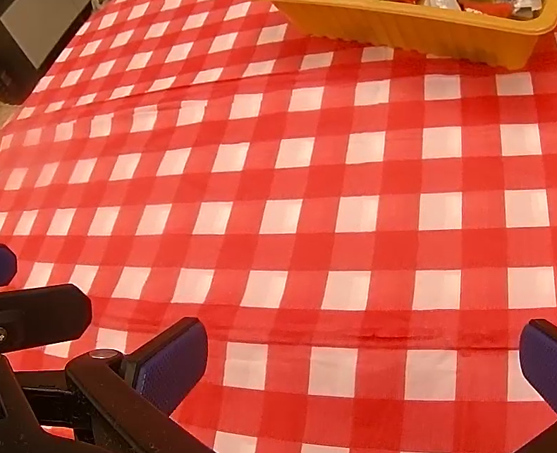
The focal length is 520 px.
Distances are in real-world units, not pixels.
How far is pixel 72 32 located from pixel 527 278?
2555mm

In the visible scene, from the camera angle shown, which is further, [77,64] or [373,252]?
[77,64]

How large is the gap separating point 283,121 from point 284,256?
0.124 m

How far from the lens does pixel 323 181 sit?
370mm

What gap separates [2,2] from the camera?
2034mm

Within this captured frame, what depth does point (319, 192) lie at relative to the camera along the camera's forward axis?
366mm

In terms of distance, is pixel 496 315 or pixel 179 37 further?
pixel 179 37

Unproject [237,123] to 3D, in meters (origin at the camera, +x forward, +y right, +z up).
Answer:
(0.435, -0.035, 0.086)

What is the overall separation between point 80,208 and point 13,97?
6.993ft

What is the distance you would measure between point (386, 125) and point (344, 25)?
109mm

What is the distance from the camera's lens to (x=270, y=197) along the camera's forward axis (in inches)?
14.97

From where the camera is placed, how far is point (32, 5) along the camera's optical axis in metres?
2.071

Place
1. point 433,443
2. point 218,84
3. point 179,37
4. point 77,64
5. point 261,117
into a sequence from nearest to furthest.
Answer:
point 433,443 → point 261,117 → point 218,84 → point 179,37 → point 77,64

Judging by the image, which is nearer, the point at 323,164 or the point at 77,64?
the point at 323,164

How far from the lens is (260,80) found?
0.451 meters

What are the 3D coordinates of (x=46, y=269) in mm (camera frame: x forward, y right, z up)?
(430, -205, -39)

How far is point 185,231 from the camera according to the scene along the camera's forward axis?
392mm

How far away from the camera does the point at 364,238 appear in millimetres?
333

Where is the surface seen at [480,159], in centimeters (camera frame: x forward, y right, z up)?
(33.1, 13.4, 4.5)

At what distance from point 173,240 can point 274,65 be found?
18.6cm

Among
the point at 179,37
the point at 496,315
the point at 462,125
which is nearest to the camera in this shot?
the point at 496,315

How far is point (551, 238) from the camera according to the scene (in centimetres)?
28.4

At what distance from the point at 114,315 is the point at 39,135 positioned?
283mm
